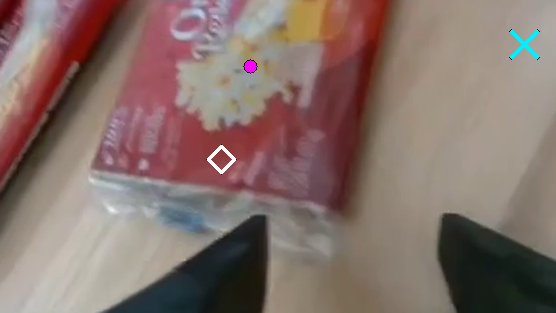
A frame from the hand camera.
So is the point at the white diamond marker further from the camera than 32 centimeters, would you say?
No

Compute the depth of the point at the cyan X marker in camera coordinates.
Estimated at 11.2 centimeters.

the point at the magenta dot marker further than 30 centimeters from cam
No

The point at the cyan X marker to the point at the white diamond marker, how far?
Approximately 9.4 centimeters.

